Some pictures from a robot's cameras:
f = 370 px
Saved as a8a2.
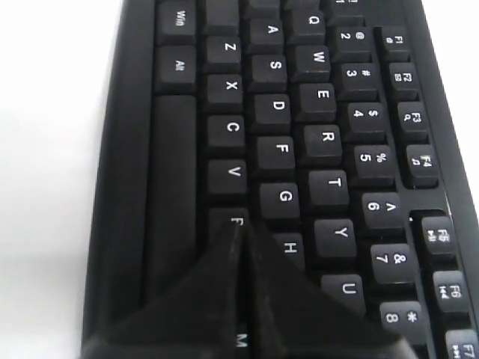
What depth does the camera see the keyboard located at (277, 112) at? The distance from the camera to the keyboard located at (277, 112) comes out to 14.9 centimeters.
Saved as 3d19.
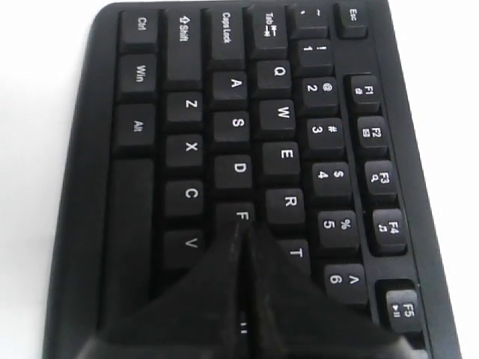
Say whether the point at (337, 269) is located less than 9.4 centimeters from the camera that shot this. nope
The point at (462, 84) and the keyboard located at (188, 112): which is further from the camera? Of the two, the point at (462, 84) and the keyboard located at (188, 112), the farther is the point at (462, 84).
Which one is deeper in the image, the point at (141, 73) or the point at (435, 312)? Of the pair the point at (435, 312) and the point at (141, 73), the one farther out is the point at (141, 73).
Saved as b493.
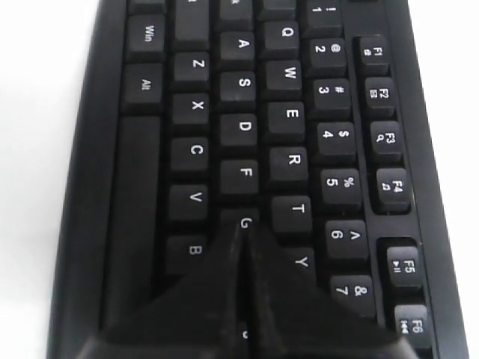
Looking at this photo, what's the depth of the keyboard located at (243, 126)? The estimated depth of the keyboard located at (243, 126) from the camera is 14.5 centimeters.
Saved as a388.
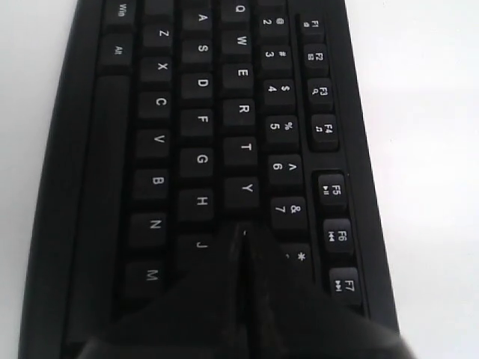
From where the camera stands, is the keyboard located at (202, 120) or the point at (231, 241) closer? Comparing how far the keyboard located at (202, 120) and the point at (231, 241) are from the camera, the nearer is the point at (231, 241).
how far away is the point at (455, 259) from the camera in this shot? The photo places the point at (455, 259) at a depth of 17.2 centimeters.
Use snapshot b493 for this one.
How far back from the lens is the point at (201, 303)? The point at (201, 303) has a depth from the camera of 6.8 centimeters.
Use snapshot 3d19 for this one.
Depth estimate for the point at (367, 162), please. From where the picture was taken, the point at (367, 162) is about 14.4 centimeters away.
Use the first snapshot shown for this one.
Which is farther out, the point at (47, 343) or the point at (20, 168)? For the point at (47, 343) versus the point at (20, 168), the deeper object is the point at (20, 168).
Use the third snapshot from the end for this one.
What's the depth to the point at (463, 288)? Measured from the camera, the point at (463, 288) is 15.6 centimeters away.
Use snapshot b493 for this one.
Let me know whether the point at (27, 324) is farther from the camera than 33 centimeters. nope
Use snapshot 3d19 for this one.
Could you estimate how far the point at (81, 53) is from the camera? Measured from the camera, the point at (81, 53) is 18.0 centimeters away.
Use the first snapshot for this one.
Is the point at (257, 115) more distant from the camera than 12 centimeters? yep
